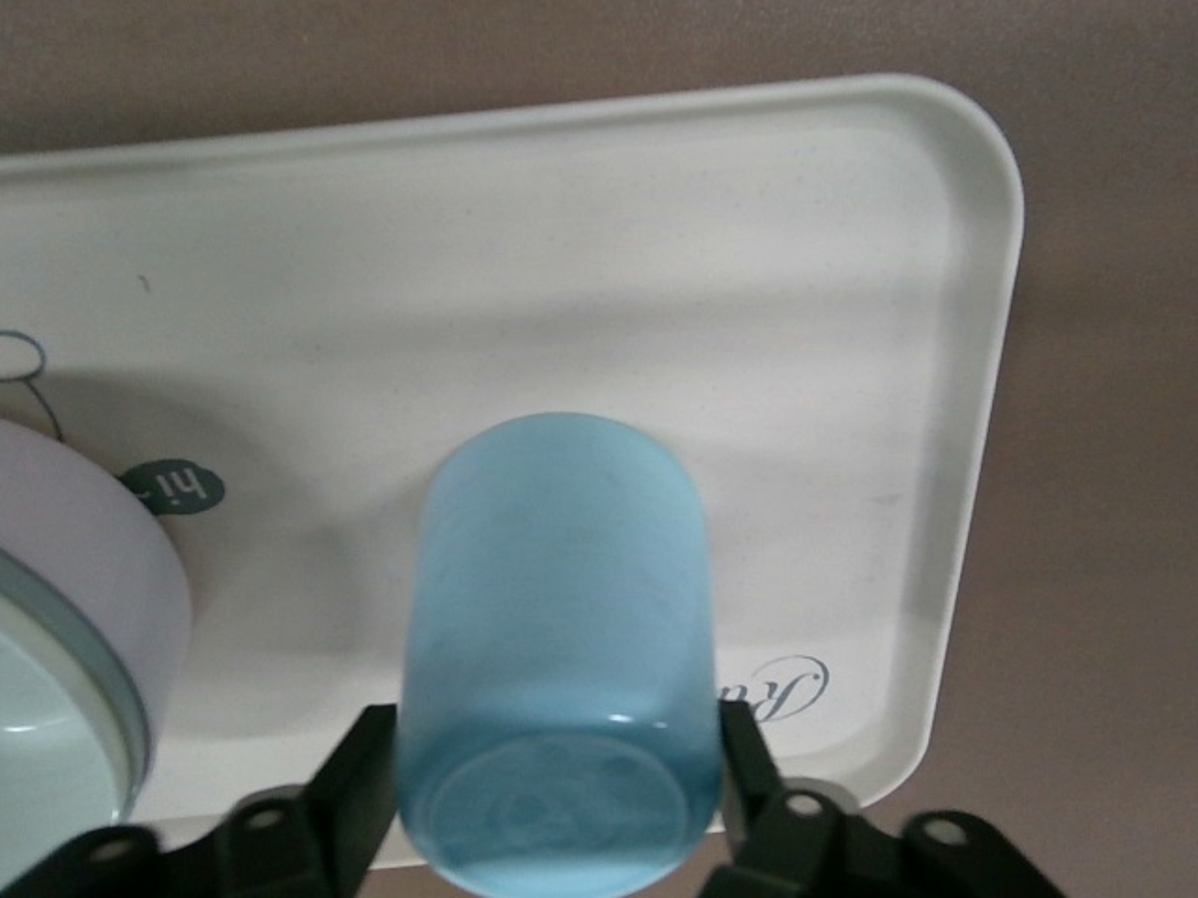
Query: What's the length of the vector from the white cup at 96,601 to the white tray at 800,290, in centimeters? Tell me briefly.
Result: Best guess: 16.3 centimeters.
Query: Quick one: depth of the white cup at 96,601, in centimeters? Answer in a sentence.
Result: It's roughly 14.5 centimeters from the lens.
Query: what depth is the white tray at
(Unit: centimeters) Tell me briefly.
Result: 16.5 centimeters from the camera.
